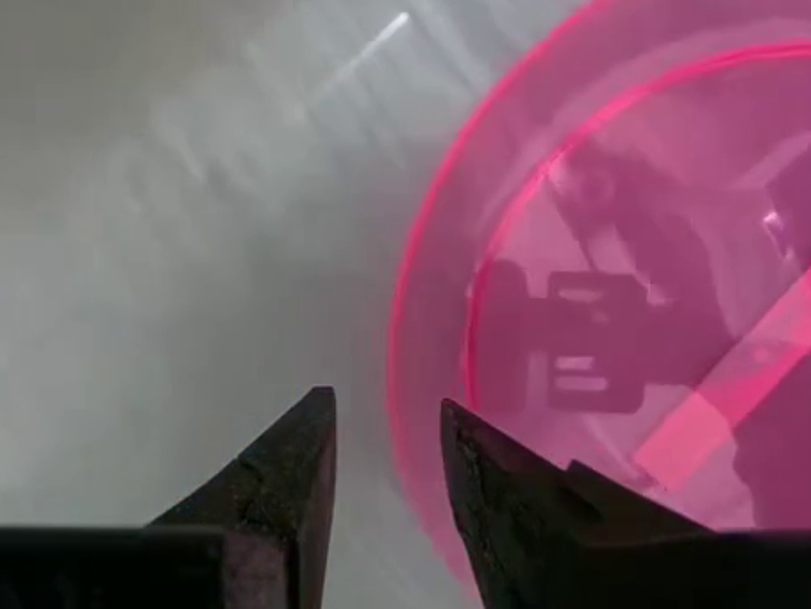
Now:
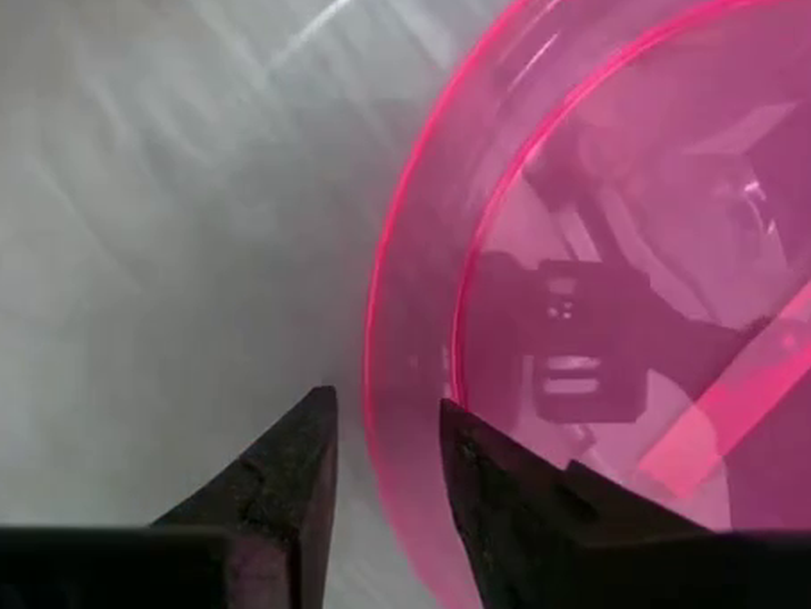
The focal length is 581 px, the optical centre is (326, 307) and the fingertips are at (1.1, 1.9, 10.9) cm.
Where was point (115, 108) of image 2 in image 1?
[182, 143]
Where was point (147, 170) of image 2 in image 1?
[209, 196]
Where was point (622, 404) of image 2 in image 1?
[622, 398]
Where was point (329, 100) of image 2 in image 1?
[360, 136]
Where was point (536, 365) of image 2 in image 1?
[549, 362]
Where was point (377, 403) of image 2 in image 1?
[399, 399]
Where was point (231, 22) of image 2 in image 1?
[277, 70]
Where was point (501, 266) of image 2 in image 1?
[508, 273]
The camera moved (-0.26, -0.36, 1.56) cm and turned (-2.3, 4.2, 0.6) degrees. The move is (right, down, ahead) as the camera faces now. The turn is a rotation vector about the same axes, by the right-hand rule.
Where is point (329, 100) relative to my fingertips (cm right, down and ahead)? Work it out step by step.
Match in image 1: (360, 136)
Lens distortion: small, but the shift is too small to rely on once the turn is undone
Depth by eye: about 10.3 cm
Right of the camera = (x - centre x) * depth / focal length = (329 - 326) * 10.3 / 581 = 0.1 cm
Down from the camera = (y - centre y) * depth / focal length = (100 - 307) * 10.3 / 581 = -3.7 cm
From the fingertips = (right, down, depth) - fingertips = (0.1, -3.7, 10.3) - (1.1, 1.9, 10.9) = (-1.0, -5.6, -0.6) cm
Between the fingers? no
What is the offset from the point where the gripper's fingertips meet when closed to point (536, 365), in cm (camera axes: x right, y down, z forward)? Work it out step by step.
Match in image 1: (549, 362)
Lens distortion: small
Corrected for the turn = (549, 362) rotated by (2.3, -4.2, -0.6) degrees = (501, 335)
Parallax in x = 501 - 536 = -35 px
Pixels from centre = 501 - 326 = 175 px
Depth = (focal length * move right - pixels from centre * move ahead) / parallax = (581 * (-0.26) - 175 * 1.56) / (-35) = (-151.06 - 273) / (-35) = -424.06 / (-35) = 12.1 cm
Right of the camera = (x - centre x) * depth / focal length = (536 - 326) * 12.1 / 581 = 4.4 cm
Down from the camera = (y - centre y) * depth / focal length = (365 - 307) * 12.1 / 581 = 1.2 cm
From the fingertips = (right, down, depth) - fingertips = (4.4, 1.2, 12.1) - (1.1, 1.9, 10.9) = (3.3, -0.7, 1.2) cm
Between the fingers? maybe
